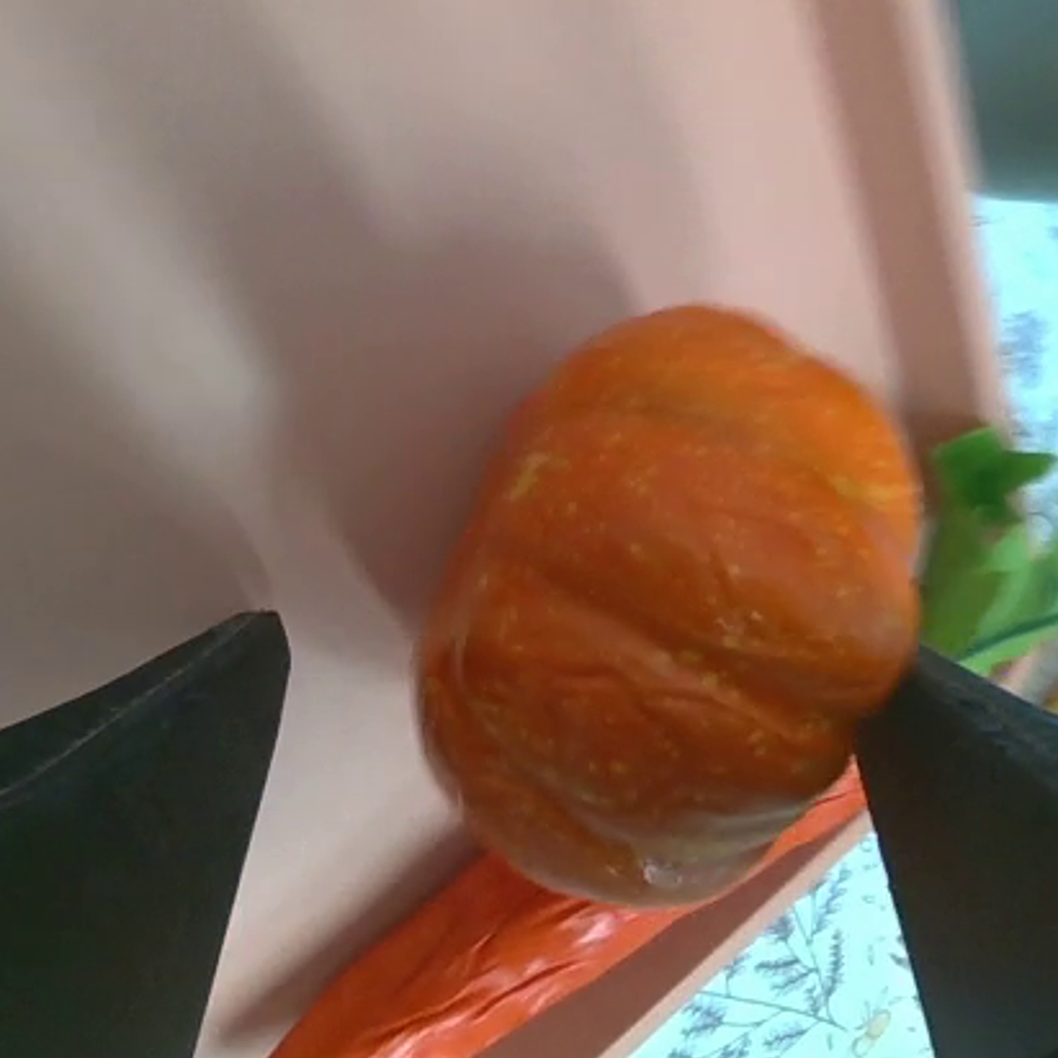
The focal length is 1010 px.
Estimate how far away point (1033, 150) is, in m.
0.203
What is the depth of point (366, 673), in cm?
17.3
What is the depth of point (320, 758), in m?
0.173
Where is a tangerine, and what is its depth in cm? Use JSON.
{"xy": [668, 603], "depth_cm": 11.0}
